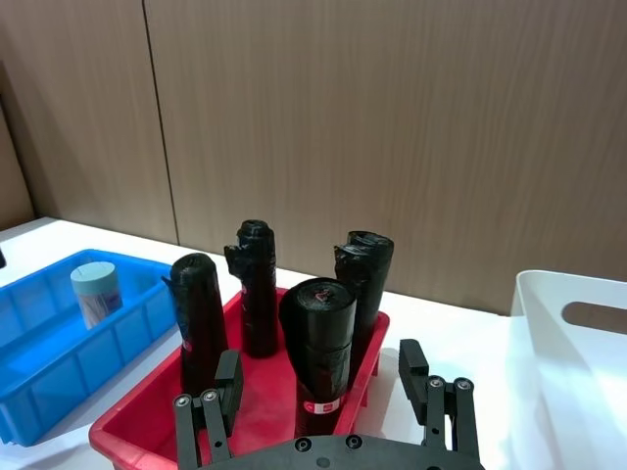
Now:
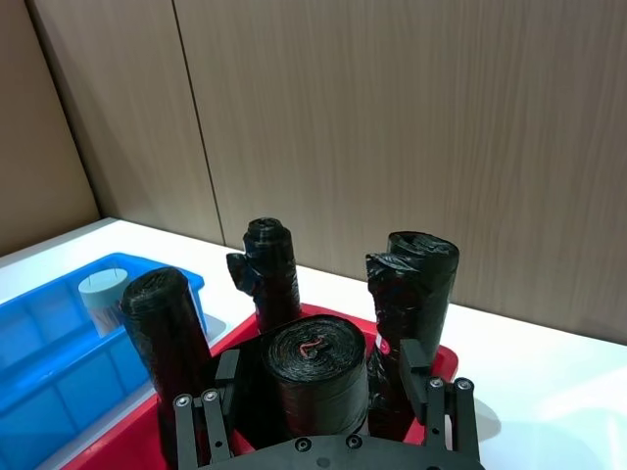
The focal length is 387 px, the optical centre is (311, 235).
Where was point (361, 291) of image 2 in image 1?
hidden
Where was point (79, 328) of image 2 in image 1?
[55, 317]
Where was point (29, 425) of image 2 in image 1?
[56, 386]
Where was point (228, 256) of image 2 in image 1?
[225, 247]
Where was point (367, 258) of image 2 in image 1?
[335, 248]
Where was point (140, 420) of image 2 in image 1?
[167, 369]
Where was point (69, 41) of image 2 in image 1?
[17, 40]
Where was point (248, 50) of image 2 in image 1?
[217, 79]
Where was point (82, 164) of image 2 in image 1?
[18, 161]
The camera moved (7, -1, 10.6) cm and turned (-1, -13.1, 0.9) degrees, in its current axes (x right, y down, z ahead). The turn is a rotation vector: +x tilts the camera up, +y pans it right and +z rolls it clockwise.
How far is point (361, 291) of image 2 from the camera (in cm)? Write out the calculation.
In image 1: hidden, so can't triangulate
Depth by eye: about 50.7 cm
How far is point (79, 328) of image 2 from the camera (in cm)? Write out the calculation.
In image 1: (55, 317)
Lens distortion: small
Without the rotation = (55, 317) rotated by (1, 13.1, -0.9) degrees = (169, 304)
Disparity in x = 169 - 79 = 90 px
Pixels from centre = 169 - 311 = -142 px
Depth = (focal length * move right - pixels from centre * move ahead) / disparity = (387 * 7 - (-142) * 10.6) / 90 = (2709 - (-1505.2)) / 90 = 4214.2 / 90 = 46.8 cm
